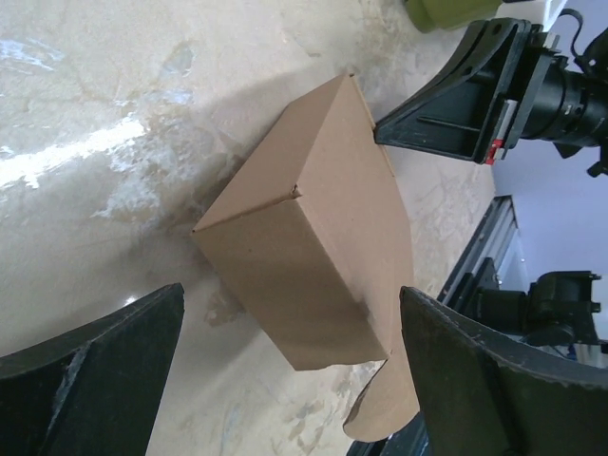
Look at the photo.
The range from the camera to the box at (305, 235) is 0.131 m.
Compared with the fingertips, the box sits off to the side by 0.007 m to the right.
